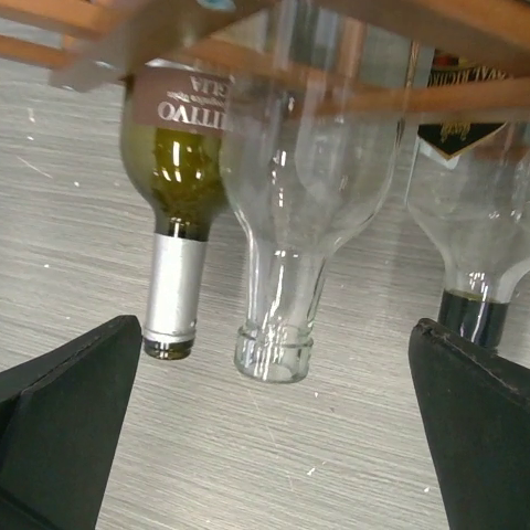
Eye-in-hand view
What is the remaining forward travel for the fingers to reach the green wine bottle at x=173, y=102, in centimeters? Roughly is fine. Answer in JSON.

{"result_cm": 11}

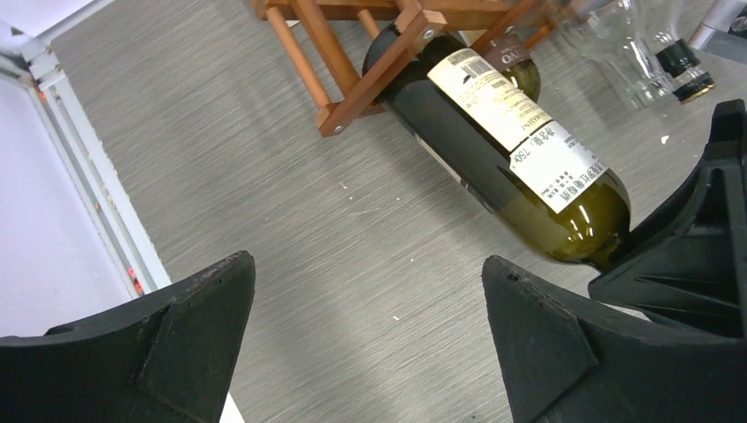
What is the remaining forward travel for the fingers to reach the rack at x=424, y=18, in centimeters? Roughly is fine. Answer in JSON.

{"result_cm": 14}

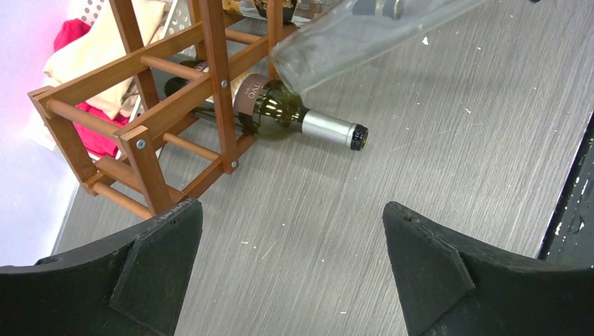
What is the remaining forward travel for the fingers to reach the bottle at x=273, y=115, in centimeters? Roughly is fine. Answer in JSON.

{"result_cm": 18}

